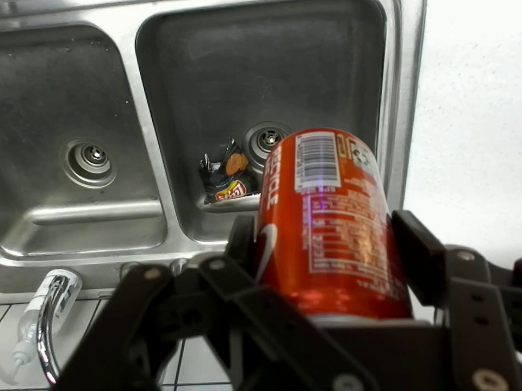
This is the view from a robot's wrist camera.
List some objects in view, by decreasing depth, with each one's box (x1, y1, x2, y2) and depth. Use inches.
black chip bag: [199, 137, 259, 204], 30.3 in
chrome faucet: [36, 269, 82, 384], 21.8 in

